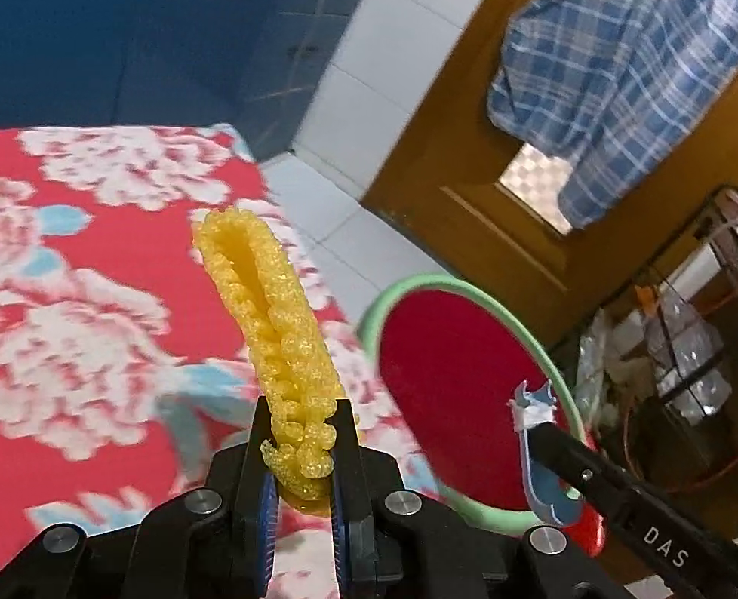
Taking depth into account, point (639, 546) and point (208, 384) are 22.4 cm apart.
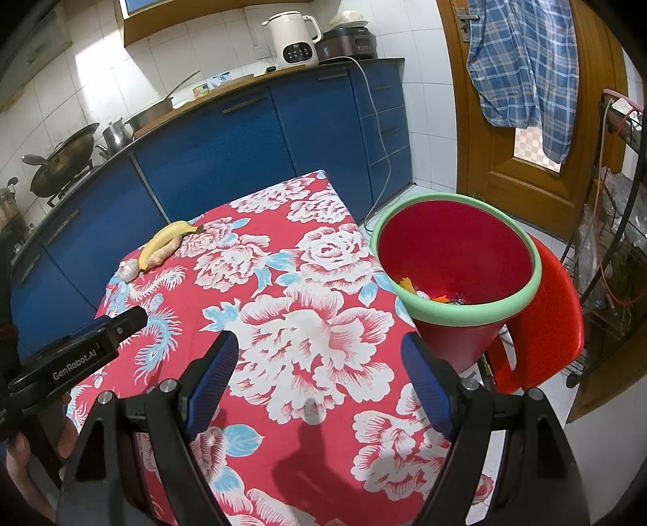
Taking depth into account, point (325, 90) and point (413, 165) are 77.2 cm apart.
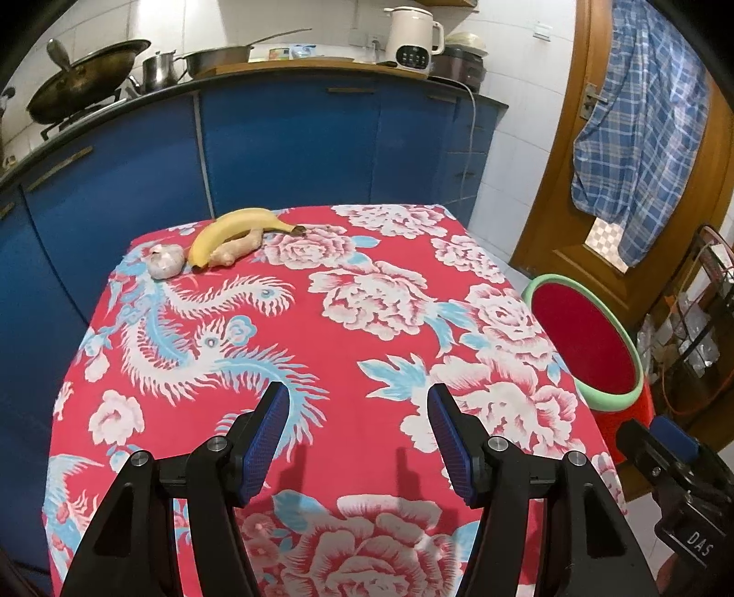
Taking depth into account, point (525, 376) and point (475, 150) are 115.6 cm apart.
